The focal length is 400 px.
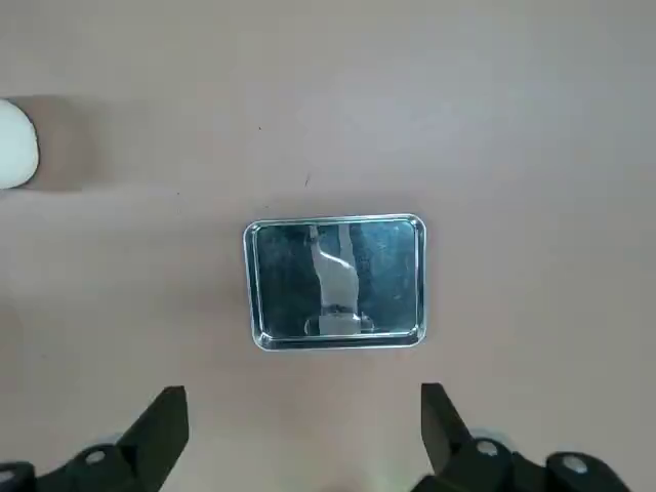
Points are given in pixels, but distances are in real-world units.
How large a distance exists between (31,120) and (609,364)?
946 millimetres

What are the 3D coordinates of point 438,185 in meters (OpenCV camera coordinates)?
(0.157, -0.090, 0.571)

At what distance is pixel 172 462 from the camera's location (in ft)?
0.409

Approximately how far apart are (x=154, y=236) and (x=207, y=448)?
1.223 ft

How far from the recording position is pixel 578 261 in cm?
58.5

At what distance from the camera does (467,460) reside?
3.60 inches

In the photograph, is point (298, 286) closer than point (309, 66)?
No

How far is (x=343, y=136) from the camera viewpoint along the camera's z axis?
56.3 cm

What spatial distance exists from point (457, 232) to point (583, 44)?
11.67 inches

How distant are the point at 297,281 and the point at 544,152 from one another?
401mm

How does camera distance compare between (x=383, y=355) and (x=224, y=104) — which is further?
(x=383, y=355)

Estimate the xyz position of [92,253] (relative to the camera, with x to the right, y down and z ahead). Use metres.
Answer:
(-0.366, 0.009, 0.611)

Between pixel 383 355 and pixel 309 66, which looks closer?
pixel 309 66

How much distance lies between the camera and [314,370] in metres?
0.637

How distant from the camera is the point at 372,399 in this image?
64.4cm

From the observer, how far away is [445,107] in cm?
54.9

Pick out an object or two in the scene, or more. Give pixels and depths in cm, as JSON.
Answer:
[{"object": "metal tray", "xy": [336, 282], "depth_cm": 60.3}]

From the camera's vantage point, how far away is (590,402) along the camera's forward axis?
630mm
